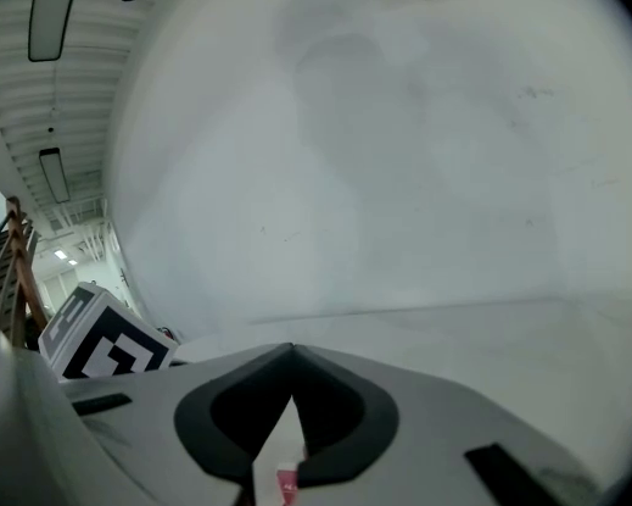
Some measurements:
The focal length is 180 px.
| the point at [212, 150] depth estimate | 40.6 cm. |
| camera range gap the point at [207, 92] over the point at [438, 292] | 6.2 cm. |
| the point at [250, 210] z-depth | 41.2 cm. |
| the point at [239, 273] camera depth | 49.4 cm. |
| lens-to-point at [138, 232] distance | 90.0 cm. |
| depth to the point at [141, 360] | 7.7 cm. |
